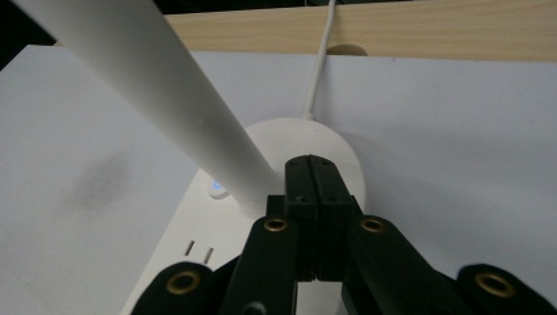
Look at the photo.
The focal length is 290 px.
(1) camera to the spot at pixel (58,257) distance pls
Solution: I'd say 21 cm.
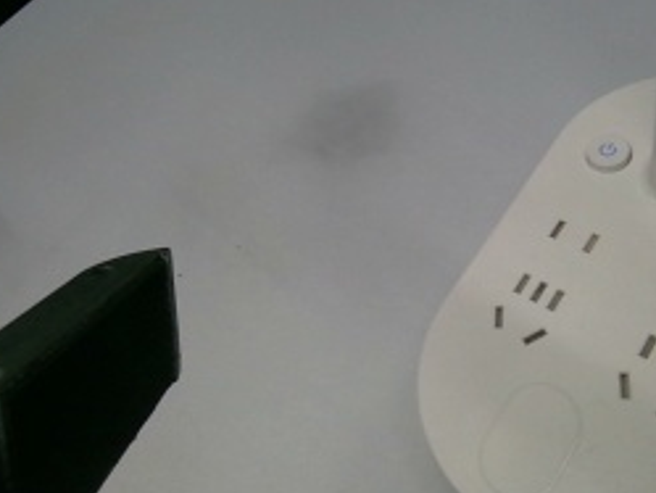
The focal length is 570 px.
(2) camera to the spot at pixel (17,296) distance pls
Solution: I'd say 34 cm.
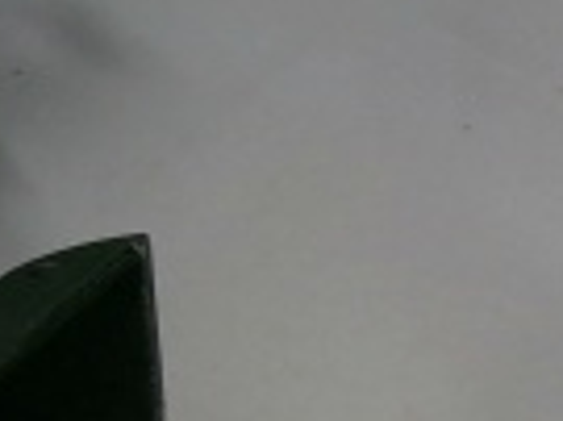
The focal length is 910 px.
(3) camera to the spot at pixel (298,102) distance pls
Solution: I'd say 34 cm.
